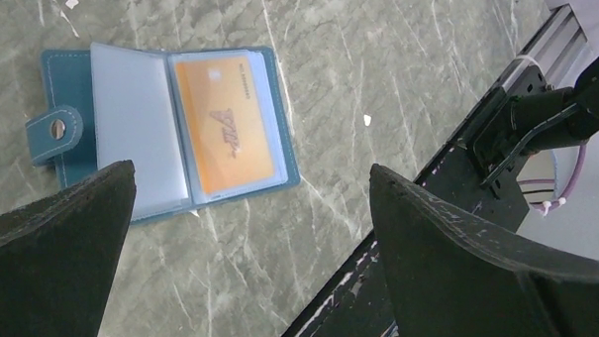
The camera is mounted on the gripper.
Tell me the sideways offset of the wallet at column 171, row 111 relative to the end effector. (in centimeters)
From here, 5 centimeters left.
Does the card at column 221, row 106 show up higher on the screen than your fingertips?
Yes.
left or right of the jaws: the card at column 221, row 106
That's left.
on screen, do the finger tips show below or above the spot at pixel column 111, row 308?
The finger tips appear above the spot at pixel column 111, row 308 in the shot.
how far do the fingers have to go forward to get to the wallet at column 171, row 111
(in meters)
0.09 meters more.
